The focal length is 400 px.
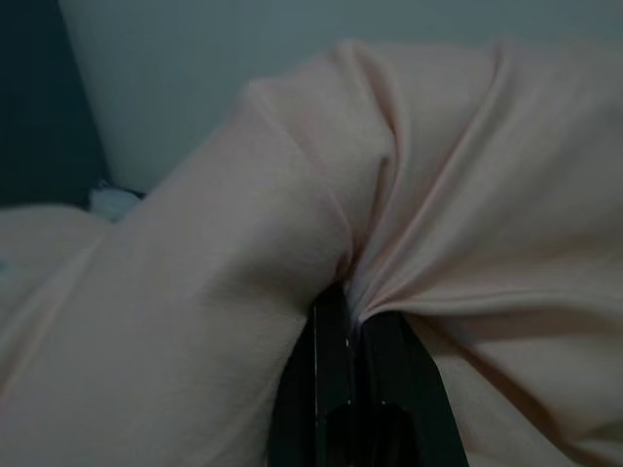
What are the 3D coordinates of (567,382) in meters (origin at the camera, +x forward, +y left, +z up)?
(0.088, -0.057, -0.034)

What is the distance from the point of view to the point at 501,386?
0.302ft

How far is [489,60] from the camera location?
9.9 cm

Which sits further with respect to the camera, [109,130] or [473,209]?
[109,130]

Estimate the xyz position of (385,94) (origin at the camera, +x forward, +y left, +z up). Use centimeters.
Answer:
(9.4, -1.8, 3.2)

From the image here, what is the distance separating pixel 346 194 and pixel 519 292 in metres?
0.05

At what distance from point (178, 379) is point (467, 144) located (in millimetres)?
78

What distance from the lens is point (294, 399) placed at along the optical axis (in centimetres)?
6.9

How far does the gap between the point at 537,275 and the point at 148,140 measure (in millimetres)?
937

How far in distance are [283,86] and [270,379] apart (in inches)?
2.64

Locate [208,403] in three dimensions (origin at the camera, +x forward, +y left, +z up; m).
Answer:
(0.070, 0.018, -0.031)

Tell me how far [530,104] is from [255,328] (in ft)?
0.26

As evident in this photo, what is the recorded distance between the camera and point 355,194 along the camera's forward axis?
0.08 meters

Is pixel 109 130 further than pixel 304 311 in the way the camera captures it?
Yes

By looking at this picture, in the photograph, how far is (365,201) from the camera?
0.09m

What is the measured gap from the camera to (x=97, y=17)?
84.0cm

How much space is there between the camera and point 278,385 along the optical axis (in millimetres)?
71

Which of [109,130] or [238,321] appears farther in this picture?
[109,130]

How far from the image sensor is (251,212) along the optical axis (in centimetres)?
7.8

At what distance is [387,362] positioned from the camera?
0.07 metres
